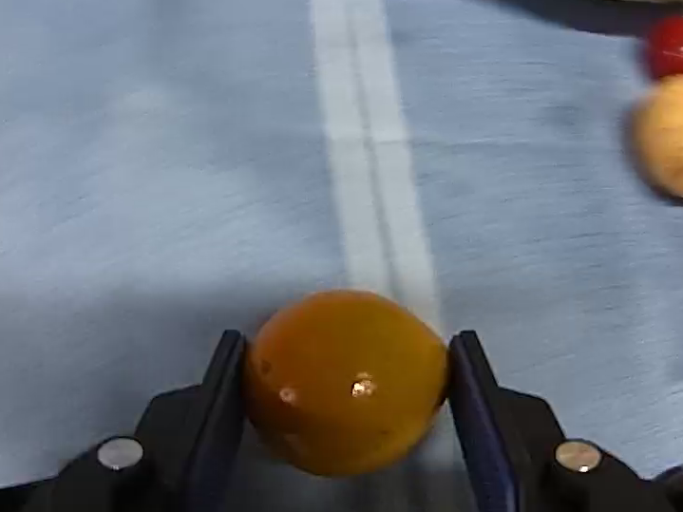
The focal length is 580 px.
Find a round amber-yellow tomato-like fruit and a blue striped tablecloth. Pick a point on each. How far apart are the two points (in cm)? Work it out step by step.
Round amber-yellow tomato-like fruit: at (345, 382), depth: about 9.9 cm
Blue striped tablecloth: at (63, 163), depth: about 14.8 cm
Offset in the image plane: about 8.8 cm
Depth offset = 14.8 - 9.9 = 4.9 cm
Straight-line distance = sqrt(offset in the image plane^2 + depth offset^2) = sqrt(8.8^2 + 4.9^2) = 10.1 cm
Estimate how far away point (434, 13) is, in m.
0.20
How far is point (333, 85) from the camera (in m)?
0.18
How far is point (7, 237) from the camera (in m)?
0.14
